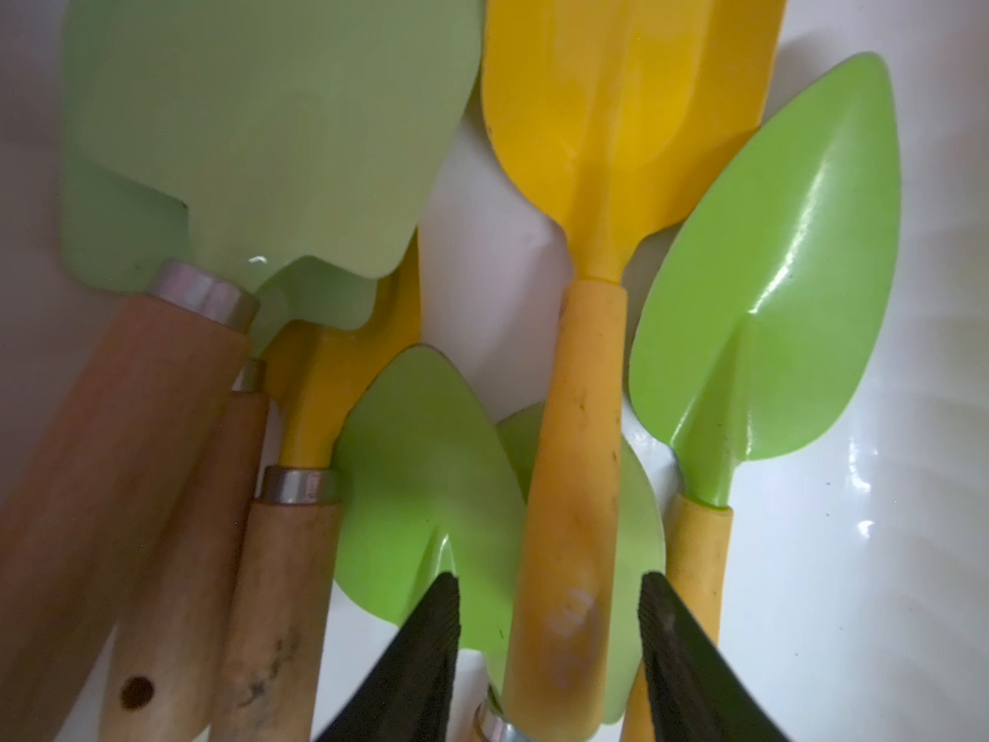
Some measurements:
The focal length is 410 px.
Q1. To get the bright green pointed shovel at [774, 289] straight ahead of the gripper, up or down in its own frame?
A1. up

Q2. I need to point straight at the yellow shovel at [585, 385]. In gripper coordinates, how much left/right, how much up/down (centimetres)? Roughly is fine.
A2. right 1 centimeter / up 4 centimeters

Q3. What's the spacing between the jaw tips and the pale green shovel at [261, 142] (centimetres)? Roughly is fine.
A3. 11 centimeters

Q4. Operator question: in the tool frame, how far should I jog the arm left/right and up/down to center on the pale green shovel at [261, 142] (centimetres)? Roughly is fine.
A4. left 6 centimeters / up 9 centimeters

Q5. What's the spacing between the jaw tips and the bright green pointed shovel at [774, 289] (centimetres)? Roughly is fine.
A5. 9 centimeters

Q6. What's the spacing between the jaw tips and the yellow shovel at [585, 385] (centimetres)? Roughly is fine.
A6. 5 centimeters

